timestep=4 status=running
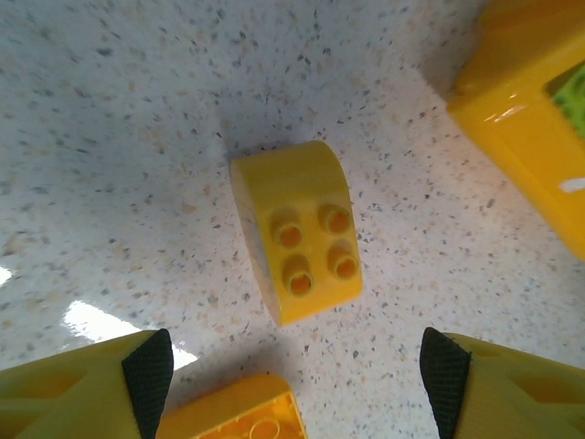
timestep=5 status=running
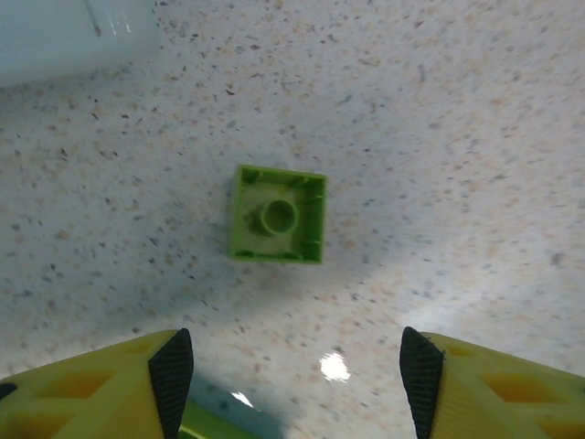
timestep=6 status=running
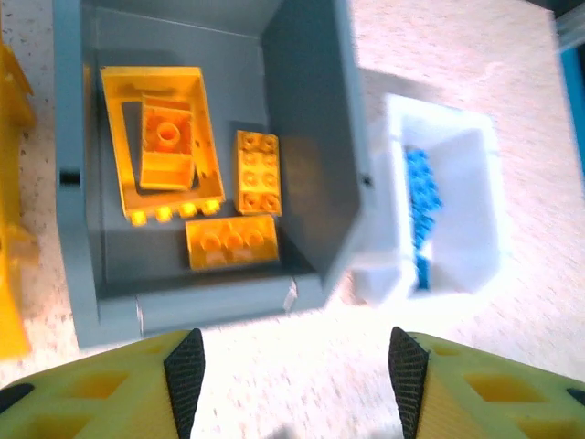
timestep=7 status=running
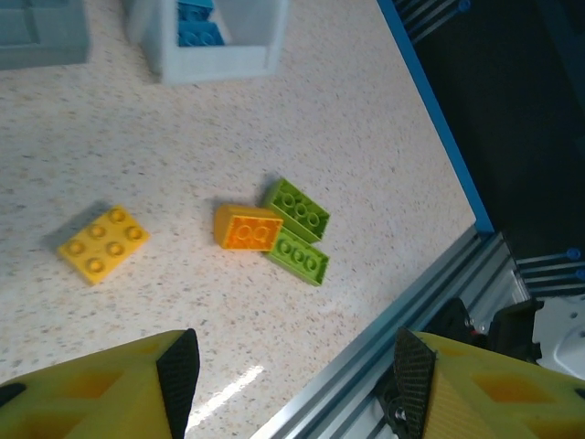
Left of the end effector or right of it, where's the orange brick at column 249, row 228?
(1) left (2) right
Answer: 1
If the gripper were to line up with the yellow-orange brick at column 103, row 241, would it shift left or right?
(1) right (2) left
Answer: 2
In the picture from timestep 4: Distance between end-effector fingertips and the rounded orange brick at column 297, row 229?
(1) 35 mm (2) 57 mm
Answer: 1
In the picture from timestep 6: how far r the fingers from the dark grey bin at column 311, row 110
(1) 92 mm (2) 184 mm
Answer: 2
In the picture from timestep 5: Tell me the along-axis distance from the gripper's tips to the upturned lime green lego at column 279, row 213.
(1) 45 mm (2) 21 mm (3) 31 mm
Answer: 1
